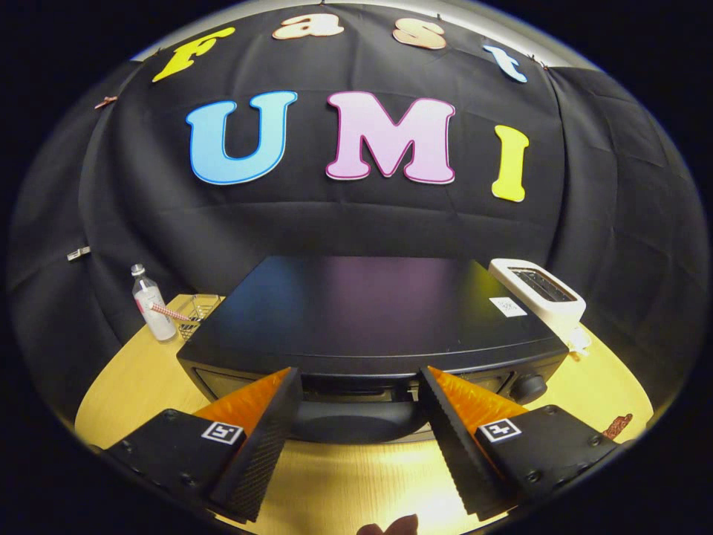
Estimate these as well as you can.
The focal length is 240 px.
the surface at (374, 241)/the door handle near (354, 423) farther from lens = surface at (374, 241)
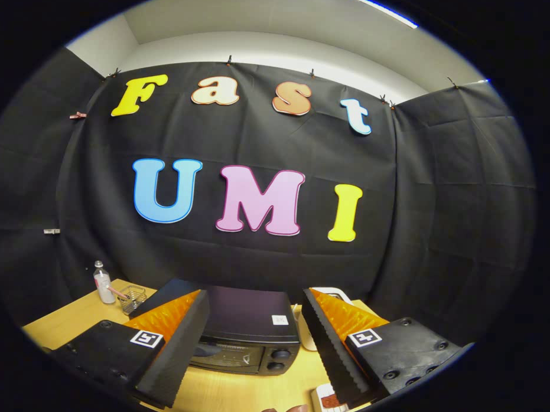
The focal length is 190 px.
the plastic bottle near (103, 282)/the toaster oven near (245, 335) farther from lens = plastic bottle
